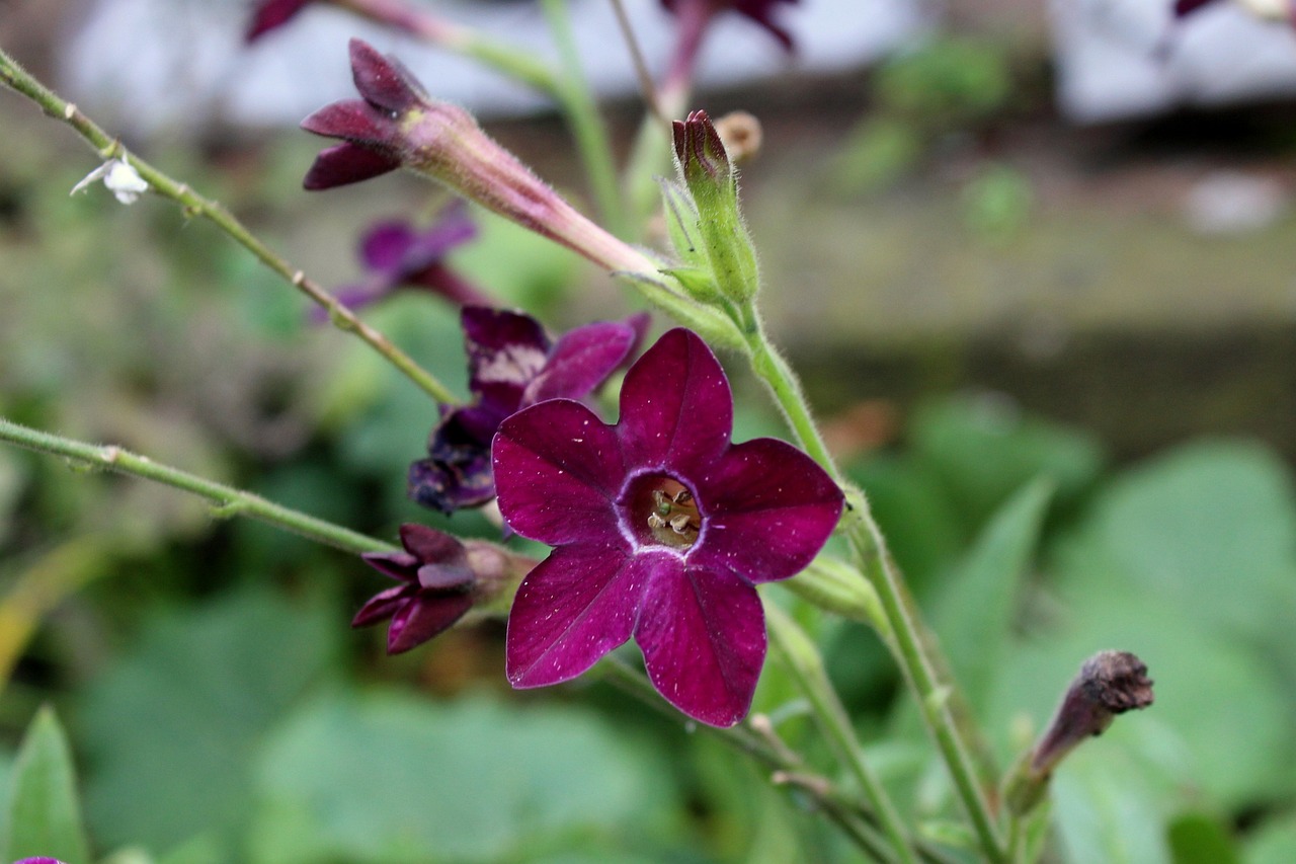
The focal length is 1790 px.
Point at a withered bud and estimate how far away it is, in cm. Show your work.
Location: (1081, 719)
Opposite edges: (1008, 804), (1135, 656)
Span in pixels = sqrt((1135 - 1008)^2 + (804 - 656)^2) = 195 px
True span: about 2.5 cm
Distance from the camera = focal length * true span / span in pixels = 1790 * 2.5 / 195 = 22.9 cm
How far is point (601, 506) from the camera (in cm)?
21.6
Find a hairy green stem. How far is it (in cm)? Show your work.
Location: (836, 723)
Opposite edges: (768, 604), (911, 863)
Span in pixels = sqrt((911 - 768)^2 + (863 - 604)^2) = 296 px
True span: about 3.9 cm
Distance from the camera = focal length * true span / span in pixels = 1790 * 3.9 / 296 = 23.6 cm
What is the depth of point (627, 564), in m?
0.215
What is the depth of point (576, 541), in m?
0.213
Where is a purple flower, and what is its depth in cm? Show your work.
Location: (657, 532)
Opposite edges: (657, 688), (661, 337)
Span in pixels = sqrt((661 - 657)^2 + (688 - 337)^2) = 351 px
True span: about 4.1 cm
Distance from the camera = focal length * true span / span in pixels = 1790 * 4.1 / 351 = 20.9 cm
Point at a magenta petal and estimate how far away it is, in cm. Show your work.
Location: (703, 642)
Opposite edges: (683, 569), (725, 725)
Span in pixels = sqrt((725 - 683)^2 + (725 - 569)^2) = 162 px
True span: about 1.8 cm
Distance from the camera = focal length * true span / span in pixels = 1790 * 1.8 / 162 = 19.9 cm
